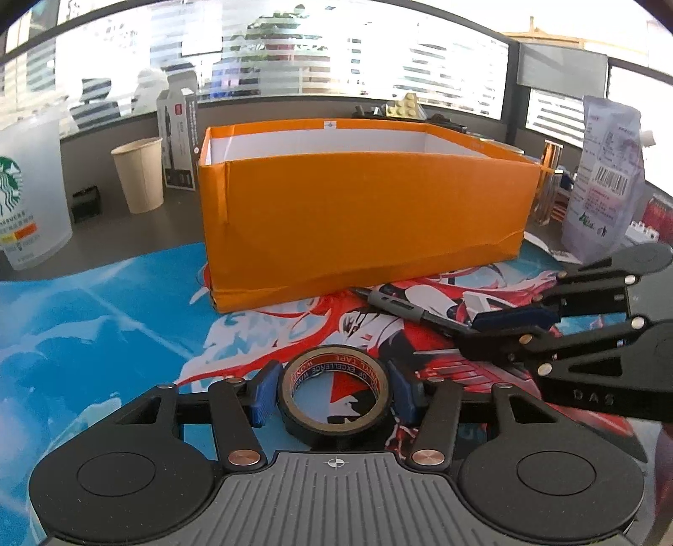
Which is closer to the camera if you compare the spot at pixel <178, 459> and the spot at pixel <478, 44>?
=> The spot at pixel <178, 459>
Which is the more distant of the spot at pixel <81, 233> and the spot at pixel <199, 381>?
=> The spot at pixel <81, 233>
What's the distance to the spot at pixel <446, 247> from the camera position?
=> ~236 mm
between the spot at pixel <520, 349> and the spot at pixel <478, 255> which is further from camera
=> The spot at pixel <478, 255>
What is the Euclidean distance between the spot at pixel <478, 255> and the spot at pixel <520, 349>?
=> ~135 mm
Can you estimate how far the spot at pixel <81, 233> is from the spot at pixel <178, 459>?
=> ~420 mm
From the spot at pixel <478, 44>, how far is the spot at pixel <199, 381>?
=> ~753 mm
